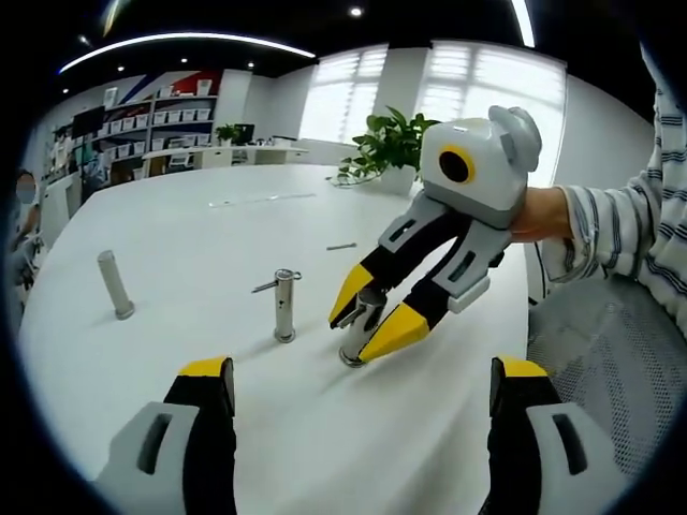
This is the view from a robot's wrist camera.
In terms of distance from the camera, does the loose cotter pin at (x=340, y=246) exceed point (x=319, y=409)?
Yes
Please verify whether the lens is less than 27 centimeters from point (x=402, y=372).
Yes
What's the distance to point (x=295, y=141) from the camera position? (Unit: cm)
349.1
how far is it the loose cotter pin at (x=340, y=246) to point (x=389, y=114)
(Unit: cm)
286.7
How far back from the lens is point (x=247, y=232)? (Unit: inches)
13.0
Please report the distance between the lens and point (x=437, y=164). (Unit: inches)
5.3
